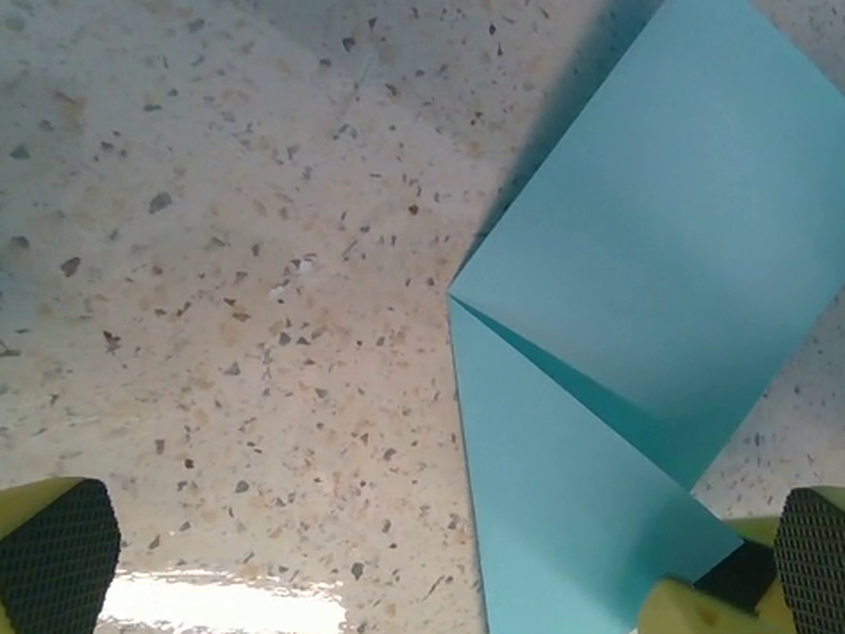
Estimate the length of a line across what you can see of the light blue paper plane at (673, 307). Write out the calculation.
Actual size ≈ 16.5 cm
Edges: (481, 563), (836, 92)
Size in the image = √((836 - 481)² + (563 - 92)²) = 590 px
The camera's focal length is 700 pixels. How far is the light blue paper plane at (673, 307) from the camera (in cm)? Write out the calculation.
Distance from the camera = focal length · actual size / size in the image = 700 · 16.5 / 590 = 19.6 cm
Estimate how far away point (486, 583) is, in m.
0.185
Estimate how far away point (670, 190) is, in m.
0.183
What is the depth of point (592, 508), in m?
0.174
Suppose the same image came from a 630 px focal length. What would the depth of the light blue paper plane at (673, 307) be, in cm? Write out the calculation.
Distance from the camera = focal length · actual size / size in the image = 630 · 16.5 / 590 = 17.6 cm
